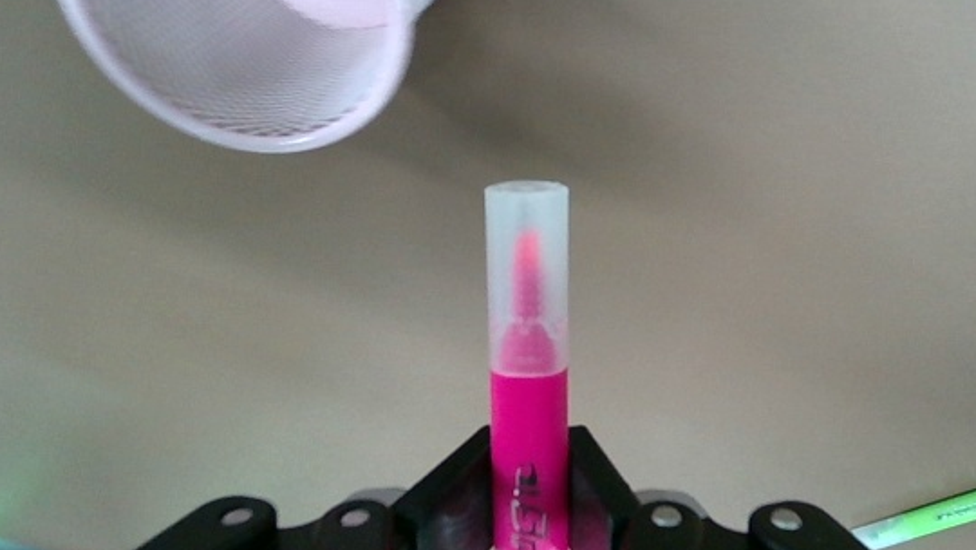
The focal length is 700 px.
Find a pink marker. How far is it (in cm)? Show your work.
Location: (525, 208)
Endpoints: (492, 401), (566, 400)
Size in pixels = √((566 − 492)² + (401 − 400)²) = 74 px
Real size ≈ 1.5 cm
Distance = focal length × real size ÷ size in pixels = 700 × 1.5 ÷ 74 = 14.2 cm
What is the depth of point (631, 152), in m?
0.314
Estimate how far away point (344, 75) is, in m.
0.234
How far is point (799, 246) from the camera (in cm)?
34.1
